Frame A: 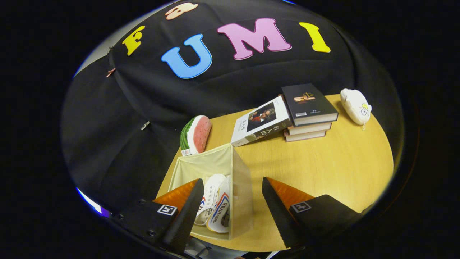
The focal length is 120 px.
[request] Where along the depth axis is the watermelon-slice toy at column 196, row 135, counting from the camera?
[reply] Around 58.9 cm.
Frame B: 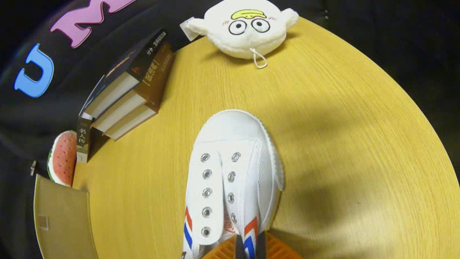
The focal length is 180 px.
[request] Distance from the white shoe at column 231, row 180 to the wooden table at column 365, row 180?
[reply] Around 12.5 cm.
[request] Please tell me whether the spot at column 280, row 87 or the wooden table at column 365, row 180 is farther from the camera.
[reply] The spot at column 280, row 87.
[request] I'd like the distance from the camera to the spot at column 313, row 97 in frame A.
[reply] Around 39.5 cm.
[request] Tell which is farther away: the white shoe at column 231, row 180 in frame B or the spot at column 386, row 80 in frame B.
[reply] The spot at column 386, row 80 in frame B.
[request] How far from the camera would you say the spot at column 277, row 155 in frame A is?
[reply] Around 42.1 cm.
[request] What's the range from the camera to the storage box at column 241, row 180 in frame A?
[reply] Around 28.9 cm.
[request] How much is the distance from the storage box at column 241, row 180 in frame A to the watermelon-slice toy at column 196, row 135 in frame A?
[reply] Around 39.0 cm.
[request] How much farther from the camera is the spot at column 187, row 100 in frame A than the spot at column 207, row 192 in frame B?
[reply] 67.9 cm.
